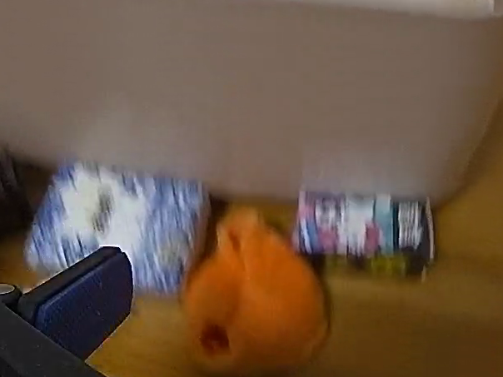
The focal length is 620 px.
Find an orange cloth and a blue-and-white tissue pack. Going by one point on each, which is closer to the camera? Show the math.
Orange cloth: pixel (252, 305), depth: about 19.7 cm
Blue-and-white tissue pack: pixel (95, 207), depth: about 21.9 cm
Compare the depths: 19.7 < 21.9
Answer: orange cloth
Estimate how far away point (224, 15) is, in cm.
16.7
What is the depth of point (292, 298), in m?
0.20
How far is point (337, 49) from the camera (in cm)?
17.5
